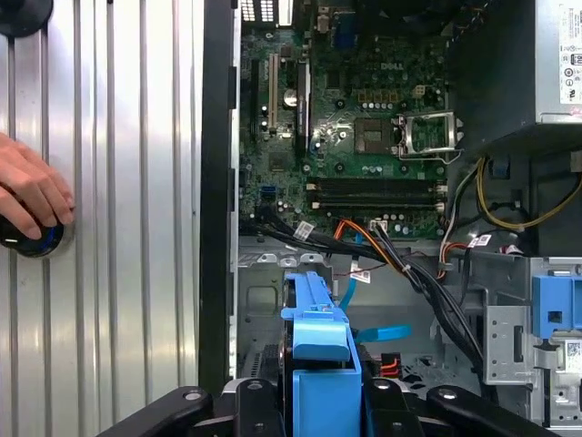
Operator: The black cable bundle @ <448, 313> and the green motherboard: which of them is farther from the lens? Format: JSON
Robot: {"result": "green motherboard"}
